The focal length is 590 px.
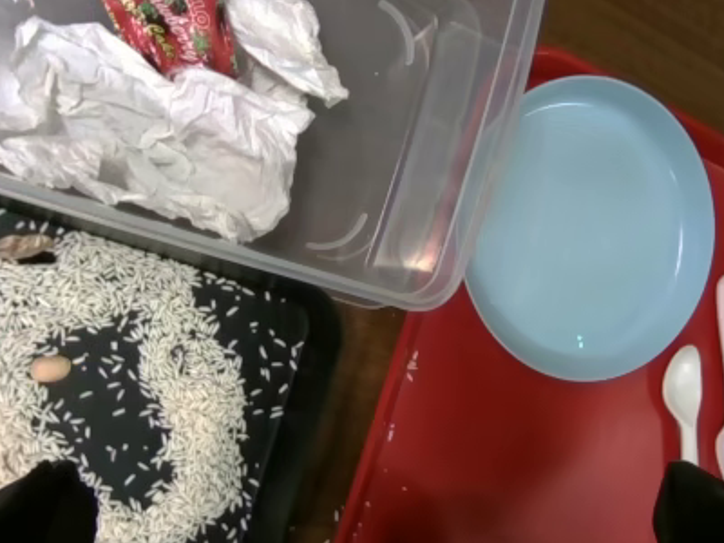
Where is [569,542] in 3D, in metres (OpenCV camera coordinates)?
(0.136, 0.178, 0.377)

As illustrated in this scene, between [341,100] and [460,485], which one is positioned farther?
[460,485]

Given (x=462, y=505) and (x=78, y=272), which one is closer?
(x=78, y=272)

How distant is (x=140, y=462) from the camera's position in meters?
0.304

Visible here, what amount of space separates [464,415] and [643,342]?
0.418 feet

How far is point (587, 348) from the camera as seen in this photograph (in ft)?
1.213

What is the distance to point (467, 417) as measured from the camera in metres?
0.355

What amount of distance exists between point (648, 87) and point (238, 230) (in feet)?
0.956

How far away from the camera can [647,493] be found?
1.292 feet

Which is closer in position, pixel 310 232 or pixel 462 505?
pixel 310 232

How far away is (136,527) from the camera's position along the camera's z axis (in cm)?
30.4

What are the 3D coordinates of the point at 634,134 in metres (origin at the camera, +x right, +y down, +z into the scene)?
(0.176, -0.088, 0.376)

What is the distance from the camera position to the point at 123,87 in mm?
276

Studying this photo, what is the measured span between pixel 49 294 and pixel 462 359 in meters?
0.227

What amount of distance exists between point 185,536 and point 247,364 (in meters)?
0.097

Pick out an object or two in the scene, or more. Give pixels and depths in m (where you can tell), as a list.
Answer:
- clear tub (393, 265)
- red wrapper (160, 2): 0.276 m

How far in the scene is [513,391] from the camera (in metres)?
0.363

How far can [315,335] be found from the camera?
329 mm
